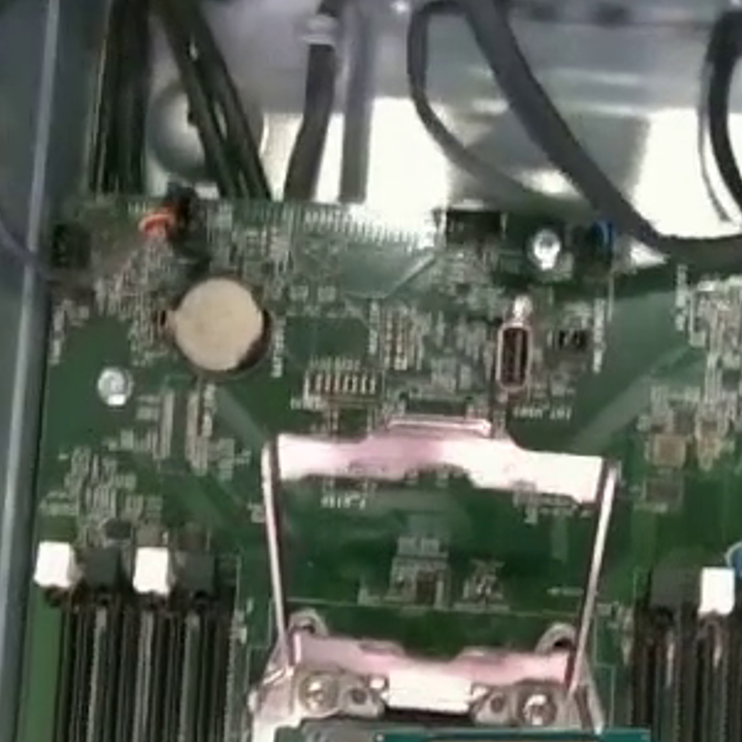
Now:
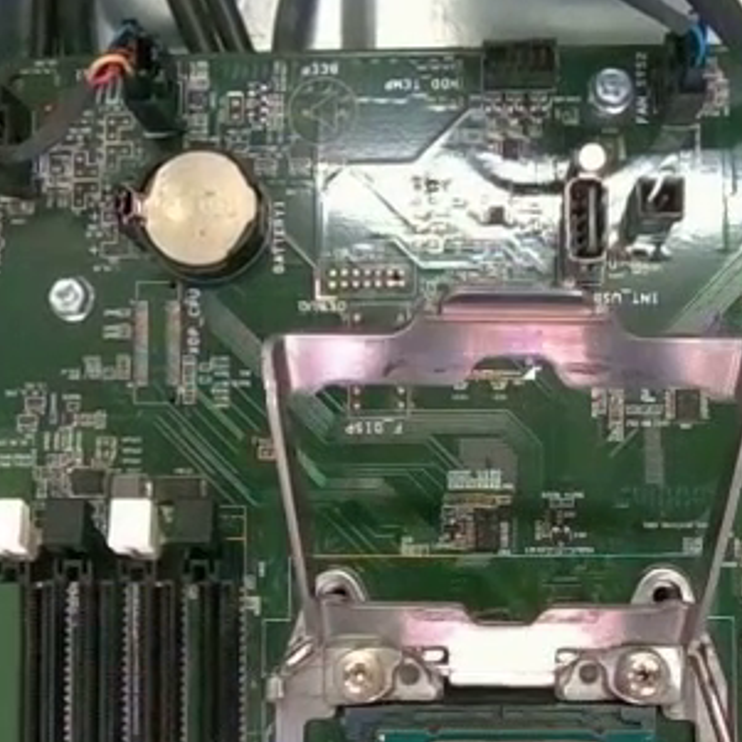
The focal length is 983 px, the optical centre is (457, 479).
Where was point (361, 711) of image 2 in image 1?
[318, 723]
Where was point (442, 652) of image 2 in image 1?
[384, 680]
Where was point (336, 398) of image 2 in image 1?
[315, 481]
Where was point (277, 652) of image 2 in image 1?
[257, 672]
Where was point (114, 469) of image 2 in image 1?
[139, 521]
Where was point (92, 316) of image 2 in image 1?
[129, 401]
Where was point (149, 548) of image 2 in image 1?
[164, 588]
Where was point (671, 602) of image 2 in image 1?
[566, 652]
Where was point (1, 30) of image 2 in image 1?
[70, 161]
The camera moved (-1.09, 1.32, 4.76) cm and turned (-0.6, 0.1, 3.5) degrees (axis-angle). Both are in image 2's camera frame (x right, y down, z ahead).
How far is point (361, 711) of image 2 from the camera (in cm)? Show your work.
Same point in image 1: (318, 723)
Lens distortion: small
With the camera's turn undone = (318, 723) rotated by (0.6, -0.1, -3.5) degrees = (331, 720)
Shift in x = 331 - 361 = -30 px
Pixels from centre = 331 - 457 = -126 px
Depth = (focal length * move right - pixels from centre * move ahead) / shift = (983 * (-1.09) - (-126) * 4.76) / (-30) = (-1071.47 - (-599.76)) / (-30) = -471.71 / (-30) = 15.7 cm
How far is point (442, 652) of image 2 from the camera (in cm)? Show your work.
Same point in image 1: (384, 680)
Lens distortion: small
With the camera's turn undone = (384, 680) rotated by (0.6, -0.1, -3.5) degrees = (395, 673)
Shift in x = 395 - 442 = -47 px
Pixels from centre = 395 - 457 = -62 px
Depth = (focal length * move right - pixels from centre * move ahead) / shift = (983 * (-1.09) - (-62) * 4.76) / (-47) = (-1071.47 - (-295.12)) / (-47) = -776.35 / (-47) = 16.5 cm
